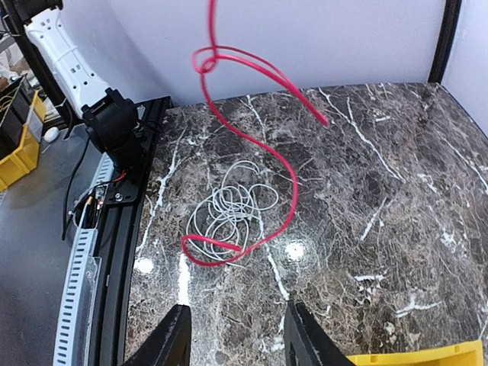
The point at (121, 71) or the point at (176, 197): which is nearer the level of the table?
The point at (176, 197) is lower.
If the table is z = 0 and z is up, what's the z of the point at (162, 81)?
It's 4.5 cm up.
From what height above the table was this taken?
It's 31.8 cm up.
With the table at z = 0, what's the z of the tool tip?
I'd estimate 21.3 cm.
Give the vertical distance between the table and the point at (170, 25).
It's 17.5 cm up.
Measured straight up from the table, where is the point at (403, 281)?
It's 0.0 cm up.
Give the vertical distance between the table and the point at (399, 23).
It's 13.8 cm up.
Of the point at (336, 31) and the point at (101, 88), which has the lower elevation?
It's the point at (336, 31).
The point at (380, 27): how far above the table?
Its height is 12.6 cm.
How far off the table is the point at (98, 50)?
It's 16.9 cm up.
